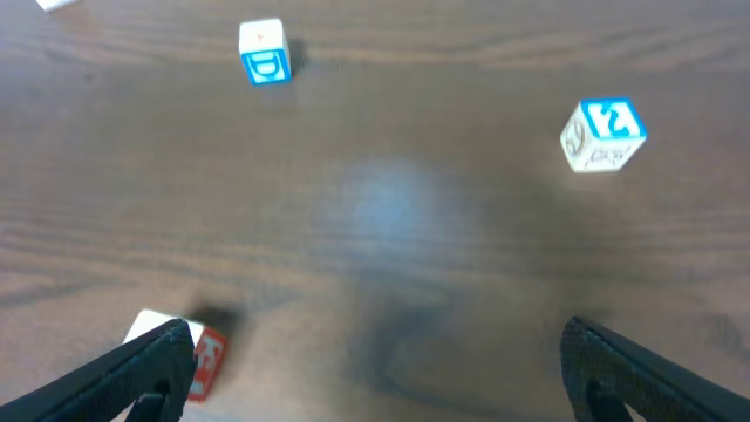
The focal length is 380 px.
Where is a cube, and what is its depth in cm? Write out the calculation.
Position in the image: (602, 136)
Endpoints: (601, 98), (604, 170)
Apparent size = √((604 - 601)² + (170 - 98)²) = 72 px
True size ≈ 4.2 cm
Distance = focal length · true size / apparent size = 380 · 4.2 / 72 = 22.2 cm
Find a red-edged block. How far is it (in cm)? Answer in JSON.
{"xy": [212, 344], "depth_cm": 17.2}
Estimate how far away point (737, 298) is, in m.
0.190
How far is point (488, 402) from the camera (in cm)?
17.0
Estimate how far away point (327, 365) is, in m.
0.181
